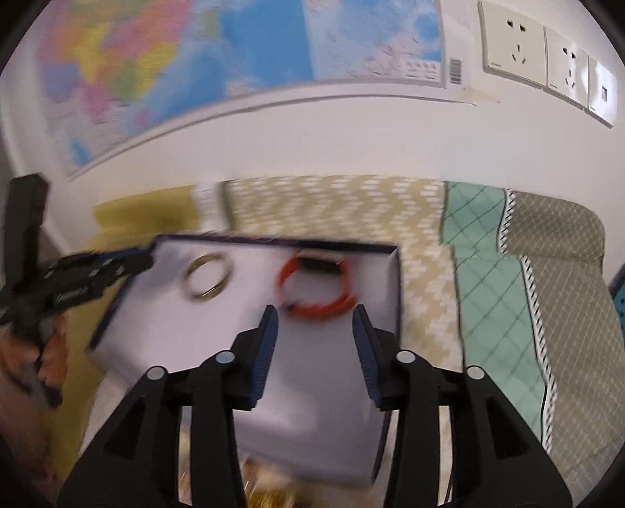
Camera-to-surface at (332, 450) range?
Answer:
0.118 metres
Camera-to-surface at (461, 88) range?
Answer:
0.169 metres
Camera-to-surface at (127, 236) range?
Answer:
0.354 metres
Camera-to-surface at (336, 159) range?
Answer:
0.267 metres
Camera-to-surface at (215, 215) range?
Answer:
0.333 metres
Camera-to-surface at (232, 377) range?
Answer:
0.069 metres
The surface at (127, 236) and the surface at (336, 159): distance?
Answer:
0.399 metres
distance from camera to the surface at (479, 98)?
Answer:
0.169 metres
